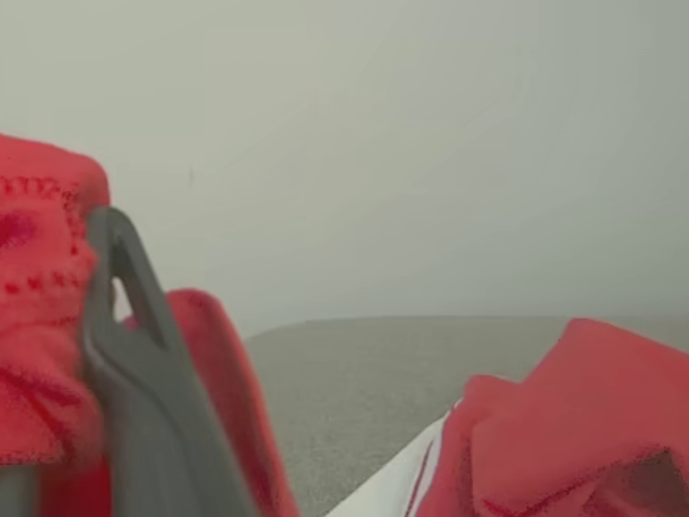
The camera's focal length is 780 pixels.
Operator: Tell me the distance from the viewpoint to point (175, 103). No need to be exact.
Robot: The estimated depth of point (175, 103) from the camera is 592 mm.
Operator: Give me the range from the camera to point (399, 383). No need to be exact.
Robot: From the lens, point (399, 383) is about 469 mm away.
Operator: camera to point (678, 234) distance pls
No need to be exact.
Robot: Point (678, 234) appears at a camera distance of 715 mm.
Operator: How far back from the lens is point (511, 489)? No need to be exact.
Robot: The camera's distance to point (511, 489) comes out to 309 mm.
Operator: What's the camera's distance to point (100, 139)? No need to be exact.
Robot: Point (100, 139) sits 590 mm from the camera.
